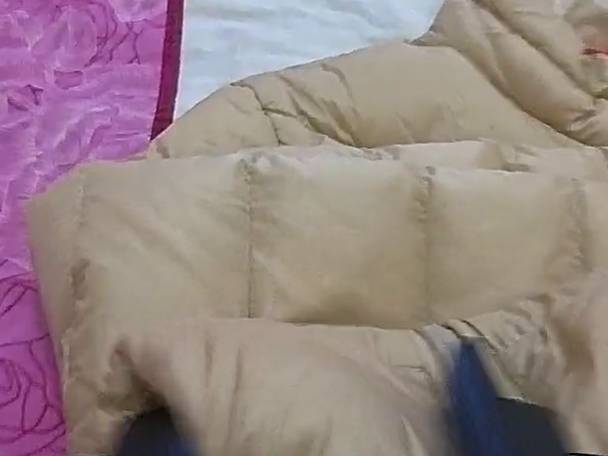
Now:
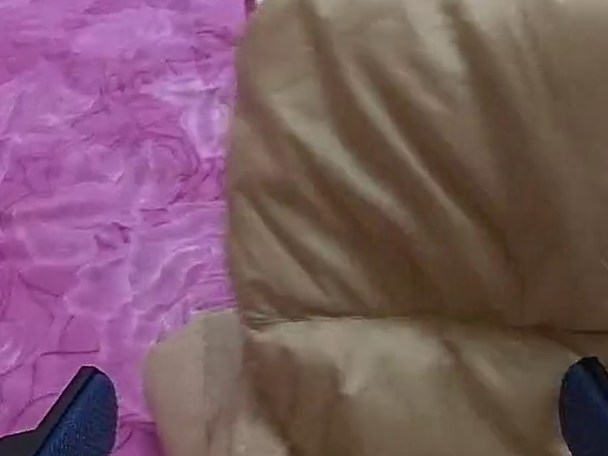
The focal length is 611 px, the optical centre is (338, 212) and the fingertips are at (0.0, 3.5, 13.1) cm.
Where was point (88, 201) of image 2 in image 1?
[4, 65]
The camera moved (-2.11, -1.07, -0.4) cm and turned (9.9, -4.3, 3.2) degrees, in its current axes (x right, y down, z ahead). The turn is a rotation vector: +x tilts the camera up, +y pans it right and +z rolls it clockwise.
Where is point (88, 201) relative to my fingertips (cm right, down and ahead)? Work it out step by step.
In image 1: (4, 65)
Lens distortion: too large to triangulate
Estimated depth ≈ 27.9 cm
Right of the camera ≈ -12.1 cm
Down from the camera ≈ -0.5 cm
From the fingertips = (right, down, depth) - fingertips = (-12.1, -0.5, 27.9) - (0.0, 3.5, 13.1) = (-12.1, -4.0, 14.8) cm
If I closed now, would that point be between the fingertips? no
